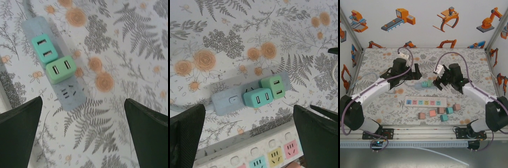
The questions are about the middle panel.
The teal plug at (257, 99) left of the gripper?
A: No
B: Yes
A
Exercise: find the lateral displacement from the fingertips to the small grey power strip at (227, 102).
A: left by 39 millimetres
B: right by 39 millimetres
A
In gripper-forward terms, how far away is the green plug at (275, 86) from the tips?
A: 87 millimetres
B: 30 millimetres
C: 51 millimetres
A
Are you pointing at the green plug at (275, 86) closely enough that the miss is under 50 millimetres?
A: No
B: Yes
A
How far is the teal plug at (257, 99) beyond where the jaws currently end, along the gripper axis?
A: 35 millimetres
B: 20 millimetres
C: 62 millimetres
C
